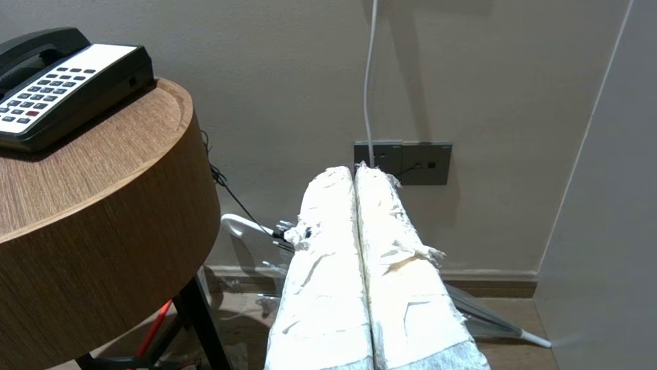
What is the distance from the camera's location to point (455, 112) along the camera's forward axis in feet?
2.35

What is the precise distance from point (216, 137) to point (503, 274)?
68.7 cm

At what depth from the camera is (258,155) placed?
0.79m

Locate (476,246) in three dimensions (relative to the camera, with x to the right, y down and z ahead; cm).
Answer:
(31.5, 13.4, 89.5)

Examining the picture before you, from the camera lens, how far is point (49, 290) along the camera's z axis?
1.126 feet

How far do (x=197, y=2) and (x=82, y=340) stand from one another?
48.8cm

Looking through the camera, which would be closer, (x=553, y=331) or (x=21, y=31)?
(x=21, y=31)

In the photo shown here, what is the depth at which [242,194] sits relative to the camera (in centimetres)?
85.0

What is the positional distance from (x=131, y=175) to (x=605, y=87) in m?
0.69

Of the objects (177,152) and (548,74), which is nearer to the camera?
(177,152)

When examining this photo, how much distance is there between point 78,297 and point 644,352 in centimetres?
68.7

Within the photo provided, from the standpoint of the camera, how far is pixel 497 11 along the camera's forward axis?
0.62m

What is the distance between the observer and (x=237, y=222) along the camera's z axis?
87.7 cm

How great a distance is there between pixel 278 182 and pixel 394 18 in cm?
36.7

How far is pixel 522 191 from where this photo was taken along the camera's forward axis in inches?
31.61

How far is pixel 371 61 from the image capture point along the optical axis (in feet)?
2.19

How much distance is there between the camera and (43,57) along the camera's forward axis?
0.53 meters

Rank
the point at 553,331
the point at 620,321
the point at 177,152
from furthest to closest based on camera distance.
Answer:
the point at 553,331 > the point at 620,321 > the point at 177,152

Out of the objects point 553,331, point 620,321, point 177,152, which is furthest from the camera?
point 553,331

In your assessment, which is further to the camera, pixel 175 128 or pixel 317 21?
pixel 317 21

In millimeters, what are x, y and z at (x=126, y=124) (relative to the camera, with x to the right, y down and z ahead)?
(-236, -69, 481)

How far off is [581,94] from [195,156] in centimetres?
60.5

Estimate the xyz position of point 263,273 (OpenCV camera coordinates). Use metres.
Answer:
(-0.156, 0.213, 0.978)
